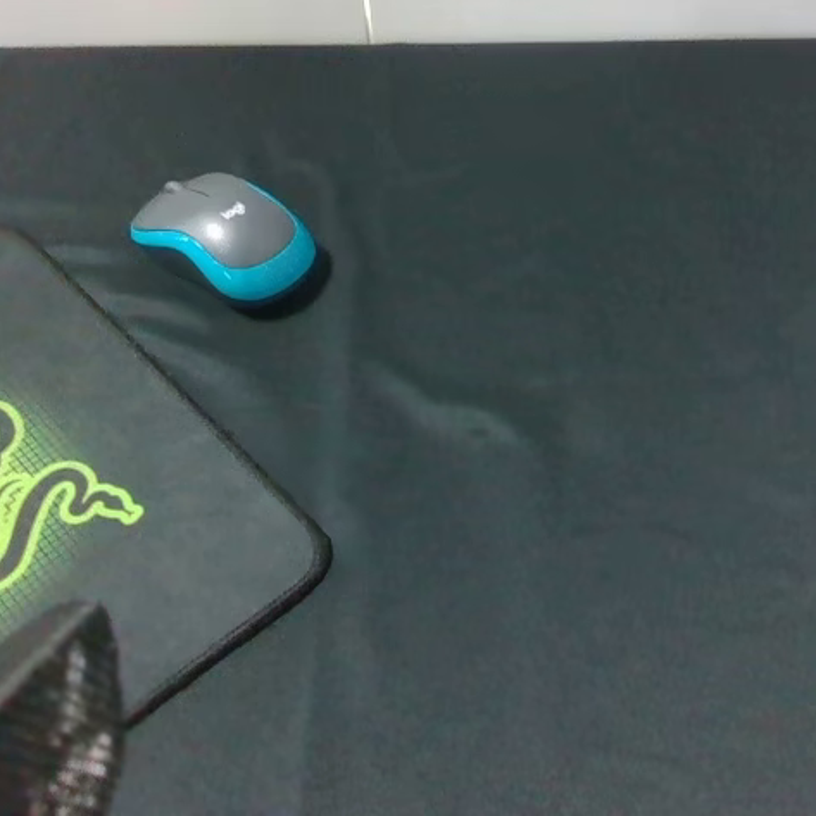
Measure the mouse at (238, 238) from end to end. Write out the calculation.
Physical size: about 8.2 cm
Endpoints: (159, 191), (304, 278)
Apparent size = sqrt((304 - 159)^2 + (278 - 191)^2) = 169 px
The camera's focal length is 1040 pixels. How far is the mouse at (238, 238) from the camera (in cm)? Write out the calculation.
Depth = focal length * physical size / apparent size = 1040 * 8.2 / 169 = 50.5 cm
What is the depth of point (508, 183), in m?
0.543
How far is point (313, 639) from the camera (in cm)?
38.0
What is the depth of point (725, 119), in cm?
57.2
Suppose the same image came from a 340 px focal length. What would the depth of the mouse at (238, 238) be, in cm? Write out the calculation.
Depth = focal length * physical size / apparent size = 340 * 8.2 / 169 = 16.5 cm
